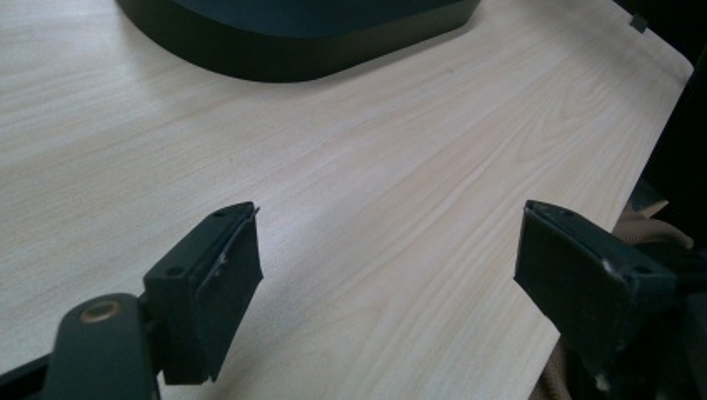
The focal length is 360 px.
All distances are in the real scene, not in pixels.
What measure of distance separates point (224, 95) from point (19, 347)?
12.4cm

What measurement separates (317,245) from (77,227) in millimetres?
87

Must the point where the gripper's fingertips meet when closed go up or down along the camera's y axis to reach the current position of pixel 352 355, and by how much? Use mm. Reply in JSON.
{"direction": "down", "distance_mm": 52}

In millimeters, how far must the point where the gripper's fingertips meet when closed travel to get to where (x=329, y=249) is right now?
48

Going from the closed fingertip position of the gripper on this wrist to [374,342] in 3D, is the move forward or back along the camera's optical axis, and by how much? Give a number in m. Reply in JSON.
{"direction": "forward", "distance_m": 0.027}

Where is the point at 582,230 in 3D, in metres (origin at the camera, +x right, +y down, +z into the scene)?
(0.050, 0.007, 0.078)

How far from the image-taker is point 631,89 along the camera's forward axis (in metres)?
0.350

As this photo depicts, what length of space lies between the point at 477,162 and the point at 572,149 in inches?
3.76

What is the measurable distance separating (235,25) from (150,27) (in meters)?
0.047

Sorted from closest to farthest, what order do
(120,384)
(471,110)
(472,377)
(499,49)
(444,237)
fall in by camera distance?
(120,384) < (472,377) < (444,237) < (471,110) < (499,49)

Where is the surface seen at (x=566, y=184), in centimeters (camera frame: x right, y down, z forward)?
(13.9, -1.0, 23.3)

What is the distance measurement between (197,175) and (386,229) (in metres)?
0.086

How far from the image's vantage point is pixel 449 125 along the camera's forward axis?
0.223 metres

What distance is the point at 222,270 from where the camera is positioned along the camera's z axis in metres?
0.075

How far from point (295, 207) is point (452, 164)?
98mm

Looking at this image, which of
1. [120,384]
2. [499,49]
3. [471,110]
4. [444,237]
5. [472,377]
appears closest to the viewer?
[120,384]

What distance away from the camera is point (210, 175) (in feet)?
0.502

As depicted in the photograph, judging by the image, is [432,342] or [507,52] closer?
[432,342]

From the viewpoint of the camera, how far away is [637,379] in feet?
0.220

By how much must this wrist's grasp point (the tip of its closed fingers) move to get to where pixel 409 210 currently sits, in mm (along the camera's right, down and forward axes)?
(18, -1, 66)

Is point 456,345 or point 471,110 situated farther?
point 471,110

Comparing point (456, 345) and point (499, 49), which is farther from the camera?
point (499, 49)

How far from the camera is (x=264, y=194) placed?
157 millimetres

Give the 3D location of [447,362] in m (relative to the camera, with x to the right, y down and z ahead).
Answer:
(0.039, 0.066, 0.145)

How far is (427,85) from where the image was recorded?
23.7cm

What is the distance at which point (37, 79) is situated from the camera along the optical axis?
0.490 feet

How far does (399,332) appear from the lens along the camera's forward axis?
0.476 ft
